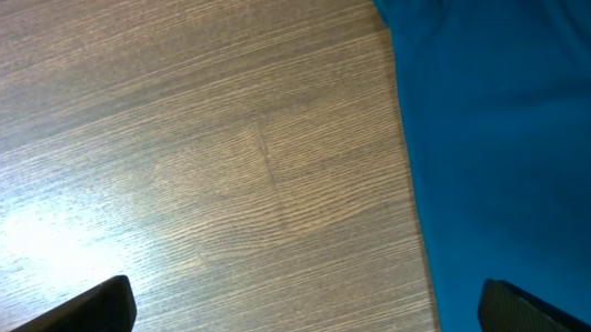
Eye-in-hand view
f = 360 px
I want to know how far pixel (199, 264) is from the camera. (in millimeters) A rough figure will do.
298 millimetres.
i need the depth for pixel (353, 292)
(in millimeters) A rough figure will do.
287 millimetres.
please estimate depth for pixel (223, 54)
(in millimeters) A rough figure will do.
313 millimetres.
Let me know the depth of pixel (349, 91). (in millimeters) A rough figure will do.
302 millimetres.
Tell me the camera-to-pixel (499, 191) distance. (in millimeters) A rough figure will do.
285 millimetres.
